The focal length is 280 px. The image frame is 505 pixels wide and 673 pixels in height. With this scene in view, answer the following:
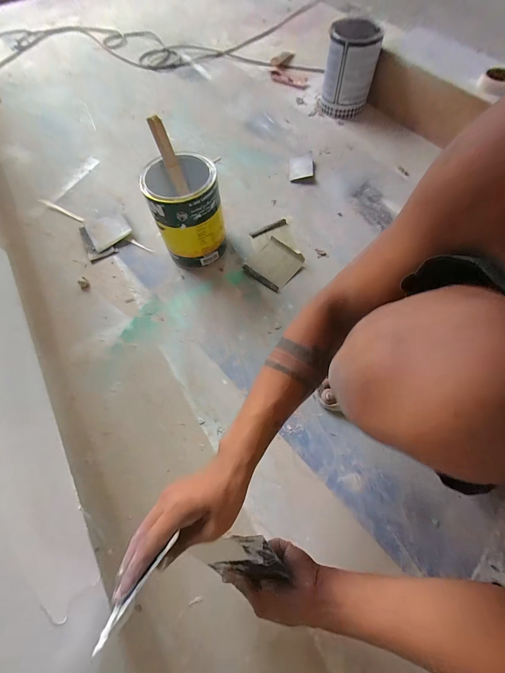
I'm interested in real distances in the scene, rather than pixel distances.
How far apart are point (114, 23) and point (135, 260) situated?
1.618m

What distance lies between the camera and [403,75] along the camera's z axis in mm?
914

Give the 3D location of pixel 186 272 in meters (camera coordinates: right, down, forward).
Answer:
(-0.171, -0.165, 0.734)

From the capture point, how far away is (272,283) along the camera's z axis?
714 mm

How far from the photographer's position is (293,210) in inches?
32.39

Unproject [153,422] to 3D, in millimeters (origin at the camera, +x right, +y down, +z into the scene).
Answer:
(-203, 175, 581)

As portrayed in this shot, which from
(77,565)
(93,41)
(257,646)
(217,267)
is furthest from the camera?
(93,41)

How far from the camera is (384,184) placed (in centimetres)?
84.2

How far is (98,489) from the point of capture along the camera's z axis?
0.531 meters

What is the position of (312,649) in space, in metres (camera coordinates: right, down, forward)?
(0.093, 0.484, 0.438)

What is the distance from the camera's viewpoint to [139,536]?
11.63 inches

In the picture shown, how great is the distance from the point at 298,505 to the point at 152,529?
1.026ft

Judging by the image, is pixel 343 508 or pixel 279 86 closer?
pixel 343 508

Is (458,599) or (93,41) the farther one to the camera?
(93,41)

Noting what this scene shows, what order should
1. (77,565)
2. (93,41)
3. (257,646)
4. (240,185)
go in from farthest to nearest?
(93,41), (240,185), (257,646), (77,565)

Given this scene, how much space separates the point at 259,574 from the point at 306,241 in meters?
0.709

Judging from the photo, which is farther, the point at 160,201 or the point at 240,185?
the point at 240,185

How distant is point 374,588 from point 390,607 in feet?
0.075

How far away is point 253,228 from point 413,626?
2.682ft

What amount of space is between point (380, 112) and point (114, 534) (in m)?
1.364

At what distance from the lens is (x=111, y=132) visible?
3.247 ft

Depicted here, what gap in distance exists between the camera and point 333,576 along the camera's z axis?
1.235 ft

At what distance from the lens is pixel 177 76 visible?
3.710 feet
